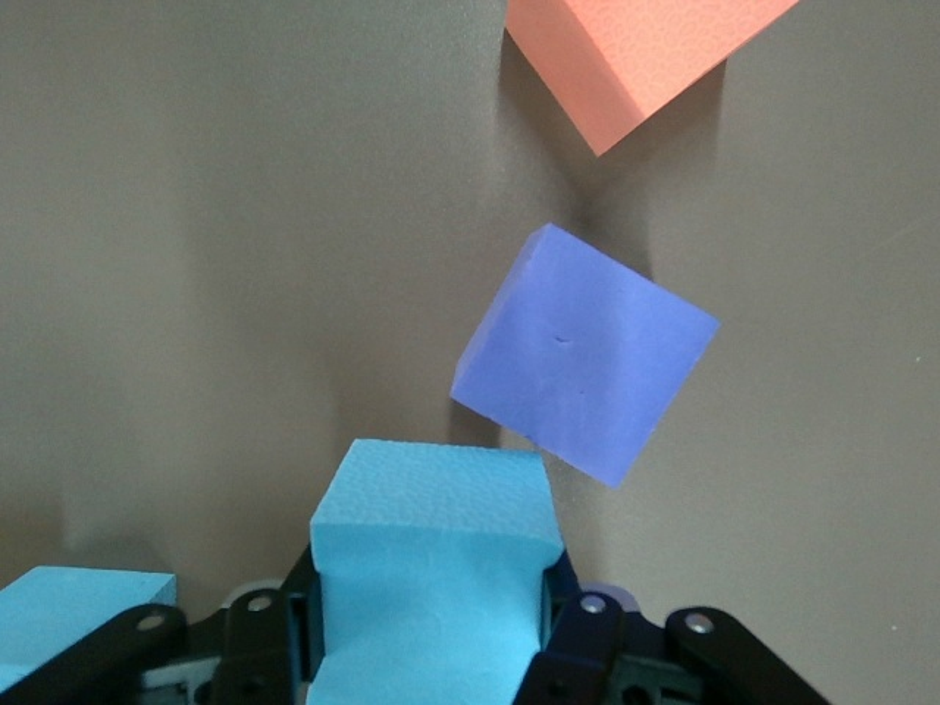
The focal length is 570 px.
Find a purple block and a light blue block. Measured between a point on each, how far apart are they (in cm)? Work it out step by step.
Purple block: at (582, 351), depth: about 17.1 cm
Light blue block: at (438, 539), depth: about 12.9 cm
Gap in the image plane: about 5.9 cm
Depth gap = 17.1 - 12.9 = 4.2 cm
Total distance = sqrt(gap in the image plane^2 + depth gap^2) = sqrt(5.9^2 + 4.2^2) = 7.2 cm
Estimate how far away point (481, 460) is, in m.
0.165
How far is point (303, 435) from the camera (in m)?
0.237
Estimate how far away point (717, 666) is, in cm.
9.6
